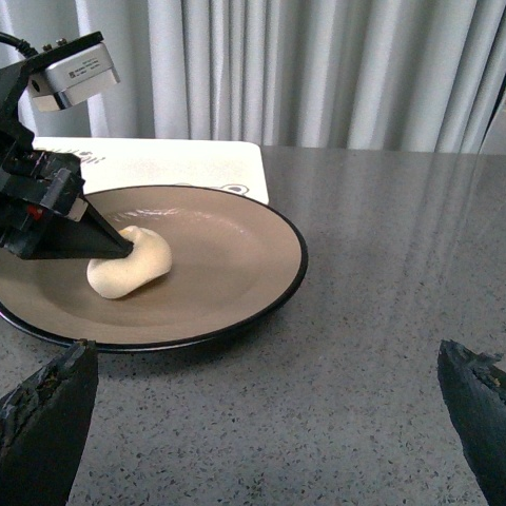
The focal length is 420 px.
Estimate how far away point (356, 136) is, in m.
0.721
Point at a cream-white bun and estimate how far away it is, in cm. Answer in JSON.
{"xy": [115, 278], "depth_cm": 28.0}
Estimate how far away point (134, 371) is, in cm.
26.4
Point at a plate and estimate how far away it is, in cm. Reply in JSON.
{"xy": [239, 253], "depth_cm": 33.9}
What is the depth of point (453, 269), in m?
0.380
